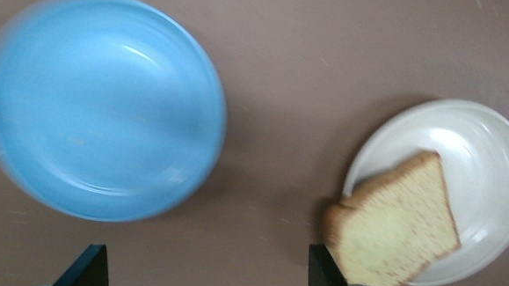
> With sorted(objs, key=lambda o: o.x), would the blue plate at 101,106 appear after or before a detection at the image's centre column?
before
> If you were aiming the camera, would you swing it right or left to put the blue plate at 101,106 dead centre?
left
